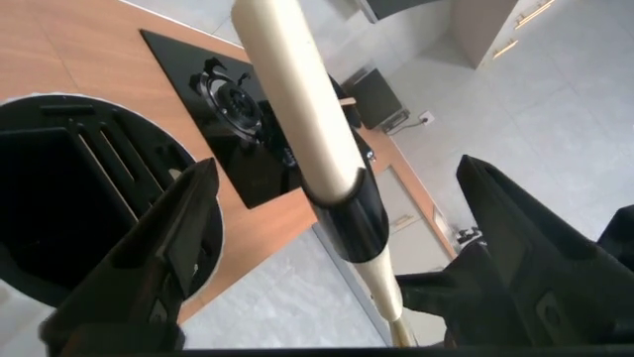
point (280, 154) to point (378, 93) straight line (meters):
1.0
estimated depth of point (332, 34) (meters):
1.2
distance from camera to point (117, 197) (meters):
0.2
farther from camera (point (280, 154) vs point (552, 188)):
point (552, 188)
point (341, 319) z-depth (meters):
2.0
